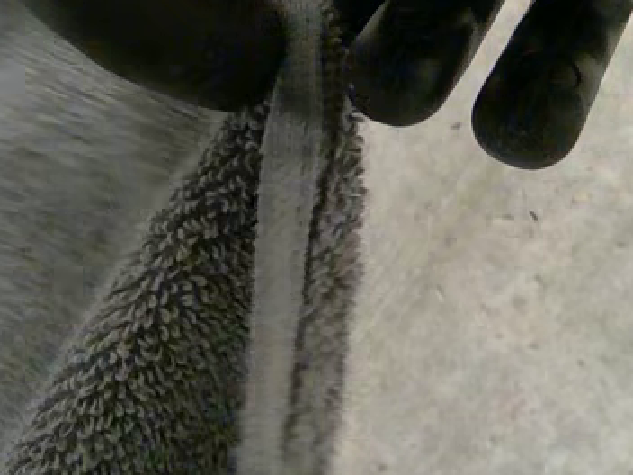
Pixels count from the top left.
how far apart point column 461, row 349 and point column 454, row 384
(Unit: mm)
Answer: 32mm
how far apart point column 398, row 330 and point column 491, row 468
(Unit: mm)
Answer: 145mm
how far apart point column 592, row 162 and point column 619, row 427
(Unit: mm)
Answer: 225mm
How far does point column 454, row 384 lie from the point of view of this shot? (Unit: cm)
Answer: 66cm
